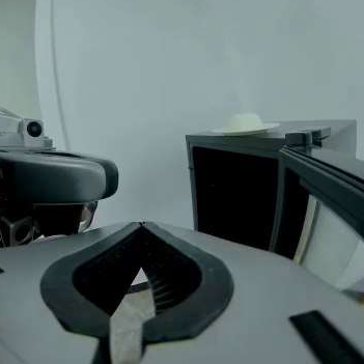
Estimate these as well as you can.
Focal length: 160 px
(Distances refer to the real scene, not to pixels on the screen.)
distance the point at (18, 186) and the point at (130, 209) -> about 813 millimeters
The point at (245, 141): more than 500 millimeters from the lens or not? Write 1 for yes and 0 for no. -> 0
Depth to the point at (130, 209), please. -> about 844 millimeters
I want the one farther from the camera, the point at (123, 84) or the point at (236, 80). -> the point at (236, 80)
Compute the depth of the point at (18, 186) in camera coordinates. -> about 66 millimeters
